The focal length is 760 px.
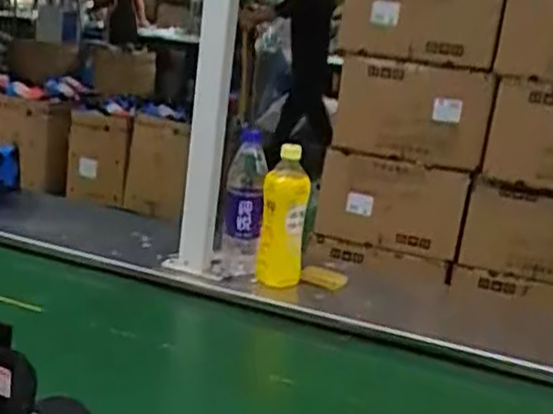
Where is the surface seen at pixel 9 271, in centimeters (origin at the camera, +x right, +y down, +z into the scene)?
(-40.7, 9.9, 114.0)

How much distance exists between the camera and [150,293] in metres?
1.131

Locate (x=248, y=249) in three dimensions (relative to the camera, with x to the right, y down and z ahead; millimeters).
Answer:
(-43, 66, 1173)

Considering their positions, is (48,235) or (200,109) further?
(48,235)

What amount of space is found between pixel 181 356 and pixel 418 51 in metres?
1.614

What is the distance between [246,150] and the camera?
1.128 m

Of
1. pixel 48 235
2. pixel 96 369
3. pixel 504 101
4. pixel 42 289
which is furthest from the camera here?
pixel 504 101

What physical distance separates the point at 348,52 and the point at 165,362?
61.18 inches

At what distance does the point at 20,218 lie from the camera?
1.291m

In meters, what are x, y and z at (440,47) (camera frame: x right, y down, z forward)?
(0.499, -0.488, 2.333)

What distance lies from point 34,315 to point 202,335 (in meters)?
0.226

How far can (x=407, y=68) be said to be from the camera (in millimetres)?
2330

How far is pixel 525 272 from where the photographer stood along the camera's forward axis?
8.226ft

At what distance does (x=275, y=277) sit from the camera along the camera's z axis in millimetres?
1173

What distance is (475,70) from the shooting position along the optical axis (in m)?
2.332

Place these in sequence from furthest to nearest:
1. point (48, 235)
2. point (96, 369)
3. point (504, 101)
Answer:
point (504, 101) > point (48, 235) > point (96, 369)

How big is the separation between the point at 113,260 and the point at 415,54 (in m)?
1.447

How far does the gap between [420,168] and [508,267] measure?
0.424m

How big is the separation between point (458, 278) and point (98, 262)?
163.0cm

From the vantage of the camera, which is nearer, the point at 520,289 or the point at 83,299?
the point at 83,299

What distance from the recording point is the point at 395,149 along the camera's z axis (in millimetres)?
2456

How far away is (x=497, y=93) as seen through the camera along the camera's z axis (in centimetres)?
234.3
